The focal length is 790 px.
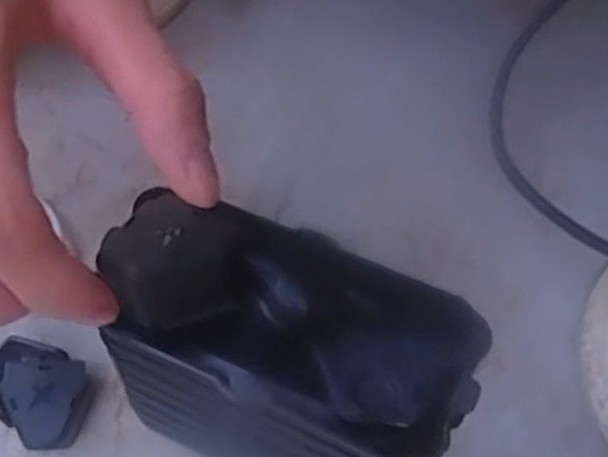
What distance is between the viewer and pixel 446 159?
416 millimetres

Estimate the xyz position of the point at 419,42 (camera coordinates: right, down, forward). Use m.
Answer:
(0.059, -0.096, 0.445)

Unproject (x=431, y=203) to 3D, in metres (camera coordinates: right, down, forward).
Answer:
(0.060, -0.011, 0.404)

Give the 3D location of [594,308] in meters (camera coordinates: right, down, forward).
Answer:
(0.124, 0.036, 0.362)

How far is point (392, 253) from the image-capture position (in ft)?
1.276

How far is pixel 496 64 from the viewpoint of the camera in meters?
0.430

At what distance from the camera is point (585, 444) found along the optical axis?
1.144ft

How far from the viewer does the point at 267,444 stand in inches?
10.07

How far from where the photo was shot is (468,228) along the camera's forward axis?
399 mm

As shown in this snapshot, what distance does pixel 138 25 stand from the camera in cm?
19.8

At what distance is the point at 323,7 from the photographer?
0.456m

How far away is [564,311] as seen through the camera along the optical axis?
38.1cm
